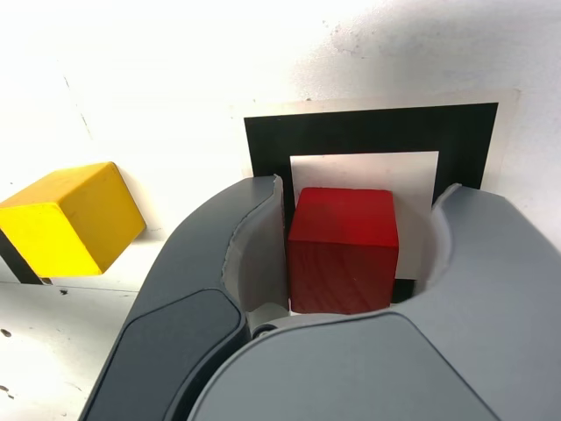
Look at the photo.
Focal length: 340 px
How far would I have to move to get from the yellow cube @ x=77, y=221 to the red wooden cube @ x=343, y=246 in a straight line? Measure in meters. 0.113
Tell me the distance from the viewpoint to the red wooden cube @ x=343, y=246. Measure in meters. 0.119
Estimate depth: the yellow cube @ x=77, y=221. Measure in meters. 0.147
